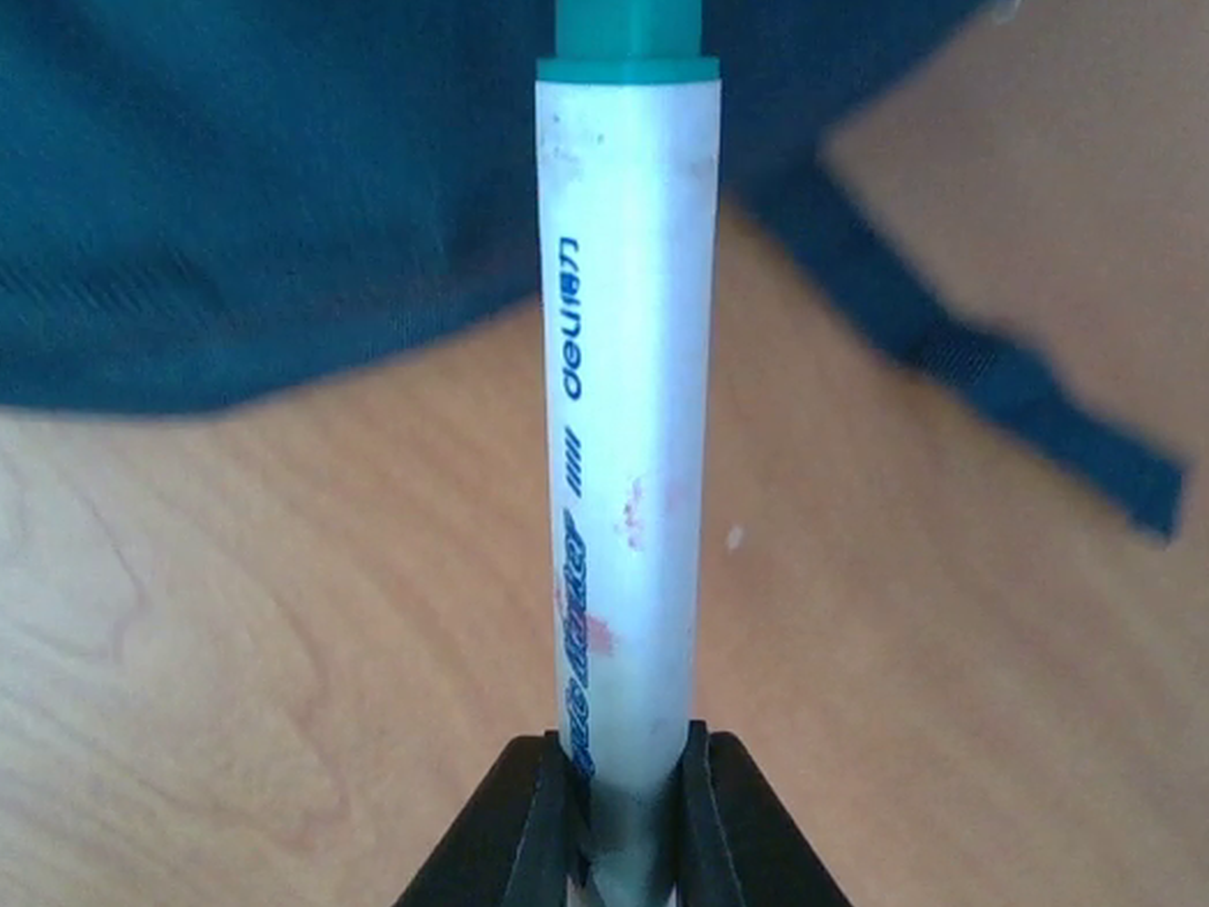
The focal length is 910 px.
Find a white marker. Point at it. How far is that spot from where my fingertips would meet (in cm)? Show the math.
Where the fingertips would meet: pixel (620, 778), depth ≈ 9.5 cm
White marker: pixel (626, 91), depth ≈ 5.9 cm
Forward = object depth - fingertip depth = 5.9 - 9.5 = -3.6 cm
Right of the fingertips ≈ 0.0 cm
Down from the fingertips ≈ -5.8 cm
Distance = sqrt(forward^2 + right^2 + down^2) = sqrt((-3.6)^2 + 0.0^2 + (-5.8)^2) = 6.8 cm
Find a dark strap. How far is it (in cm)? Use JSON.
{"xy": [1002, 377], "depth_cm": 23.1}
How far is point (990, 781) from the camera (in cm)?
24.8
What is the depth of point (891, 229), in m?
0.221
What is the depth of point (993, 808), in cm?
25.0
